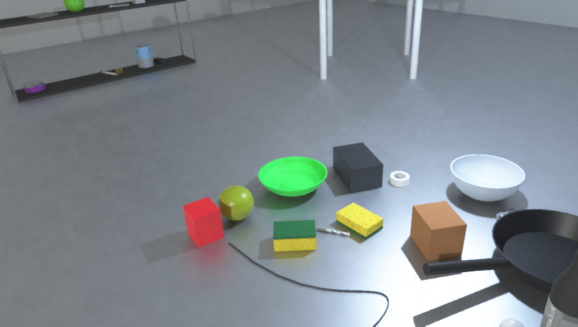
Pixel (375,176) lies at roughly 112.7 cm from the camera.
The box seen at (357,167) lies at roughly 110.8 cm from the camera.
The sponge seen at (359,221) lies at roughly 97.8 cm from the camera.
